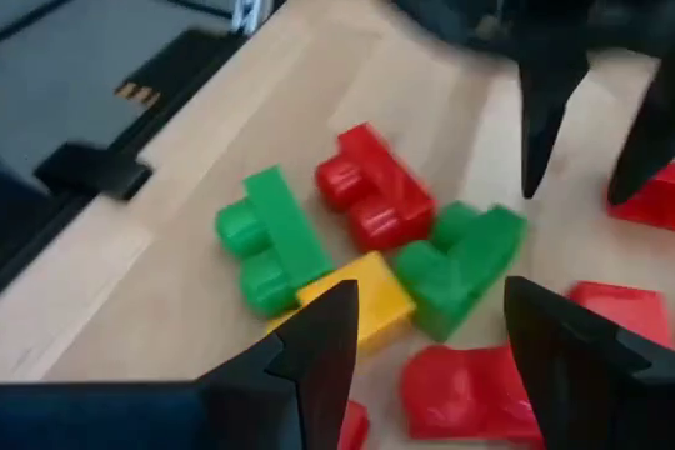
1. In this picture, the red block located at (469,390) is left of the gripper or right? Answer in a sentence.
Measured against the claw, the red block located at (469,390) lies right.
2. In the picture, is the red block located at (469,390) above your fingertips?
No.
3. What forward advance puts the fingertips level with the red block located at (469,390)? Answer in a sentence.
For the fingertips to be even with the red block located at (469,390), the arm must advance 0.7 in.
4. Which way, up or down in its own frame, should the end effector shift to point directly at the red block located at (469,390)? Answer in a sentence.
For pointing at the red block located at (469,390), the required vertical shift in the tool frame is down.
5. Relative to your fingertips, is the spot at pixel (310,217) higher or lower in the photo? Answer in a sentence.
The spot at pixel (310,217) is higher in the photo.
